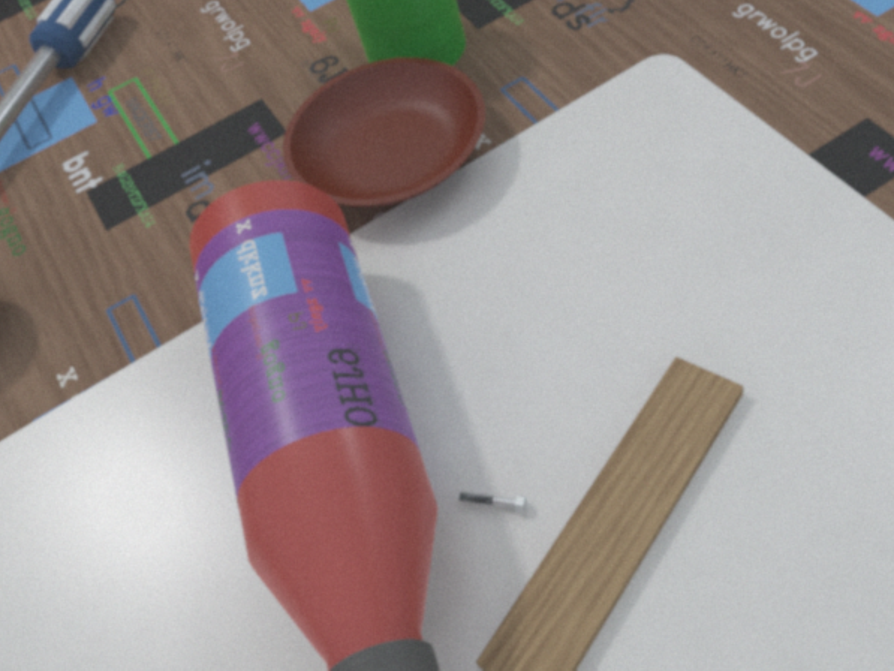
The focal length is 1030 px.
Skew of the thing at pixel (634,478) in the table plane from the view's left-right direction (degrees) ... 54
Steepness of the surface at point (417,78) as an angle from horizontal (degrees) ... 48
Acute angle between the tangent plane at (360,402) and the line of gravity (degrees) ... 51
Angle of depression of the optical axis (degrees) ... 53
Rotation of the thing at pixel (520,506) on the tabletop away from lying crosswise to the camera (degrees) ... 15
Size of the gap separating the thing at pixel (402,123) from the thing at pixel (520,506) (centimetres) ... 12.0
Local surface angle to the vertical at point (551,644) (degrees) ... 90
